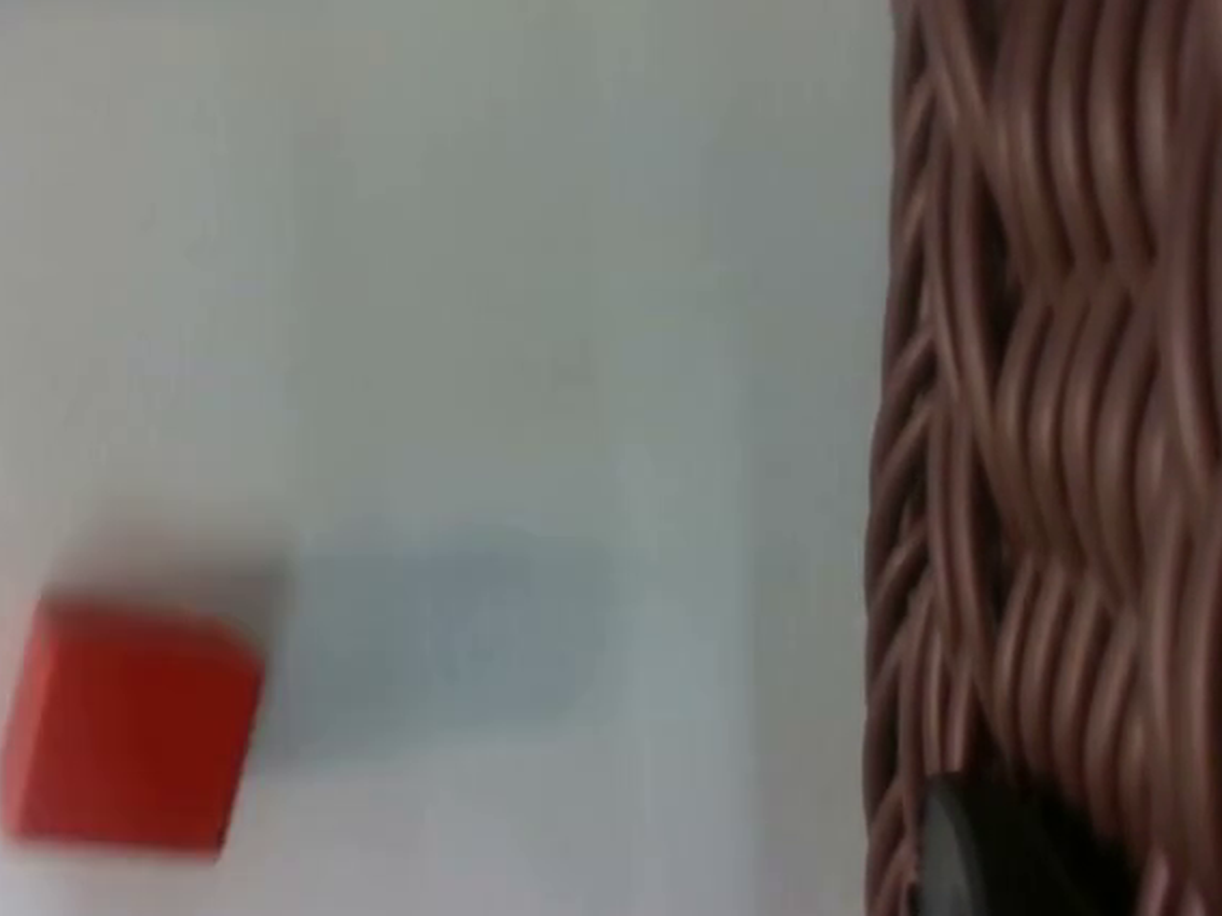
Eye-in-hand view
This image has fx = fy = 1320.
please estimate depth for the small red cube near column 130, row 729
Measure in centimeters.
about 18.1 cm
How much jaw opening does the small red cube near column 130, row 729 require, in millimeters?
about 34 mm
